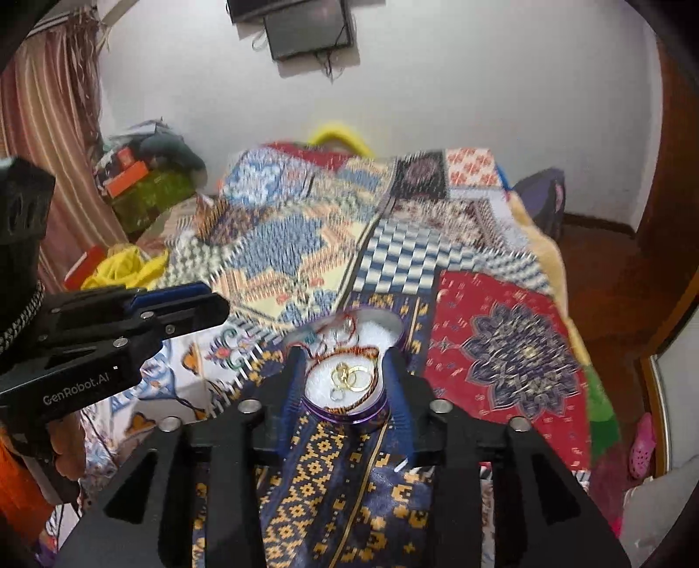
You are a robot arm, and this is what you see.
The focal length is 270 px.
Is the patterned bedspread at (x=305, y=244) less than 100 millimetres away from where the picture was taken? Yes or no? no
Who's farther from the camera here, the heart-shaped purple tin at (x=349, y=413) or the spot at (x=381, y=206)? spot at (x=381, y=206)
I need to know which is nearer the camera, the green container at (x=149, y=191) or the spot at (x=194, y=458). spot at (x=194, y=458)
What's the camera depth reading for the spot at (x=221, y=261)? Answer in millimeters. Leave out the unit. 352
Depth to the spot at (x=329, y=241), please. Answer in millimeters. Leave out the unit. 331
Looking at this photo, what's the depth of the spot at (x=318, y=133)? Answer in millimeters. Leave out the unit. 1246
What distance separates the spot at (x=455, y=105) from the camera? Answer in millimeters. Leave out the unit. 981
